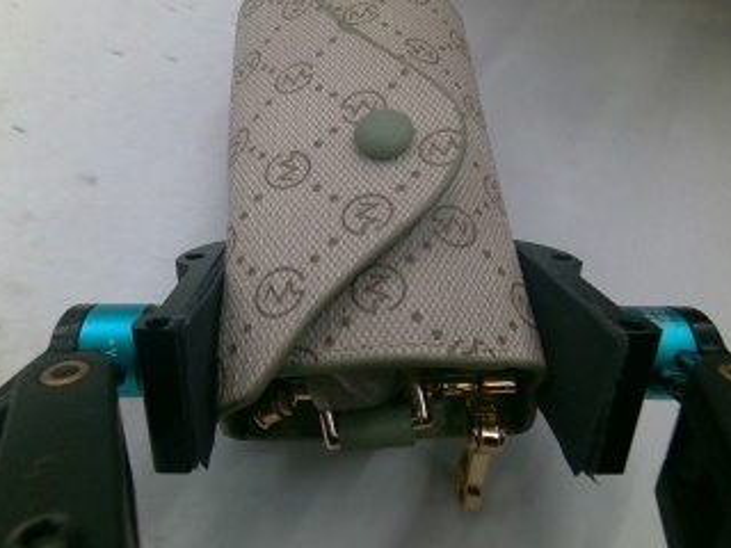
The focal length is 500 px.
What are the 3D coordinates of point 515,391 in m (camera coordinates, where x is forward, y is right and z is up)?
(0.083, 0.024, -0.019)

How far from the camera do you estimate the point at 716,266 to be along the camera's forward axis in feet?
0.45

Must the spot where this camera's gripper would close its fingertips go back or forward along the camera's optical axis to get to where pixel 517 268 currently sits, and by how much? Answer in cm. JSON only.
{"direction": "back", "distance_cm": 2.6}

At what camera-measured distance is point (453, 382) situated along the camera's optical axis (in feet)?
0.26

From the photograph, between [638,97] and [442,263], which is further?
[638,97]

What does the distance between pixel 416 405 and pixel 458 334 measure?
0.045 ft

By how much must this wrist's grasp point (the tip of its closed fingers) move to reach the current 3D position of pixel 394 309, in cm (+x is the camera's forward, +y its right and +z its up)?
(-3.7, 0.3, 0.2)

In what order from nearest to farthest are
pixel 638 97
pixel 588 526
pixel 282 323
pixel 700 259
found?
1. pixel 282 323
2. pixel 588 526
3. pixel 700 259
4. pixel 638 97

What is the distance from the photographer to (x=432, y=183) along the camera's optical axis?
81 mm

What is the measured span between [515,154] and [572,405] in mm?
92

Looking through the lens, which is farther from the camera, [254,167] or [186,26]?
[186,26]

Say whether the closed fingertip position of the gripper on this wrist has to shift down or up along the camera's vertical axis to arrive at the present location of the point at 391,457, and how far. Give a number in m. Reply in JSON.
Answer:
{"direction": "down", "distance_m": 0.031}

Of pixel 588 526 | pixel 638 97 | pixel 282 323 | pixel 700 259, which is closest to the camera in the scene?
pixel 282 323

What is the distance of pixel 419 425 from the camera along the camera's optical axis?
0.264 ft

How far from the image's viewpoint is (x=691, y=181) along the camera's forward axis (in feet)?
0.49

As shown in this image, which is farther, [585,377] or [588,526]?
[588,526]

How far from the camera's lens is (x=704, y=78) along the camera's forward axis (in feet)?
0.57

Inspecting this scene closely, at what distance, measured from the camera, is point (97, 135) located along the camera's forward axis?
0.14 meters

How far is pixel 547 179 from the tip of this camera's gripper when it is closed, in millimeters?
69

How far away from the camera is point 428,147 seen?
84 millimetres

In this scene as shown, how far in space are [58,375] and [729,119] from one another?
19.5cm

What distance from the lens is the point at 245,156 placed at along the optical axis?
3.54 inches

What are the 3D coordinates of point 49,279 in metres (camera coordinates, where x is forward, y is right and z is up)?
(0.118, -0.079, -0.001)

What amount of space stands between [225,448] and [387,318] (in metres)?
0.05

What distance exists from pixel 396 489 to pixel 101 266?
0.09m

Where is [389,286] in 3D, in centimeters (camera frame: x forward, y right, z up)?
(7.8, 0.4, -0.2)
